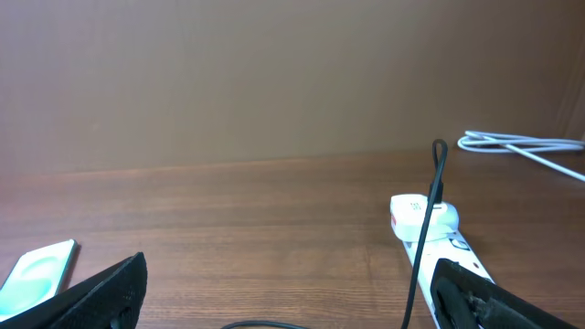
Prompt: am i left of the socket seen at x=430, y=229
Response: Yes.

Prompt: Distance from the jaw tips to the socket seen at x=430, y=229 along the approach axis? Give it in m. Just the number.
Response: 0.194

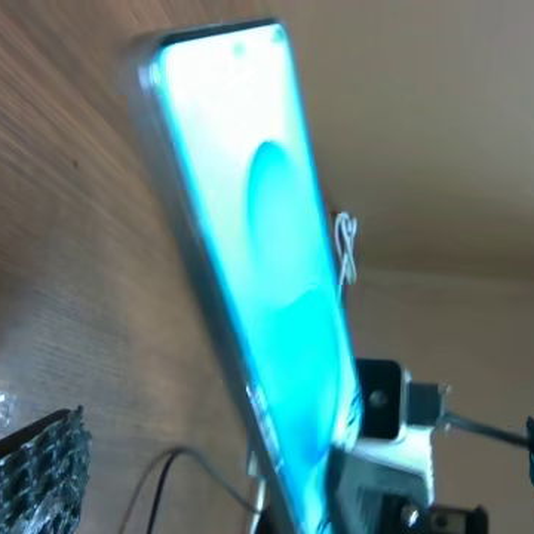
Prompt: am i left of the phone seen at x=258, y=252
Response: No.

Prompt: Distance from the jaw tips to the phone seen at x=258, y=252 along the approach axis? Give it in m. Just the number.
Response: 0.036

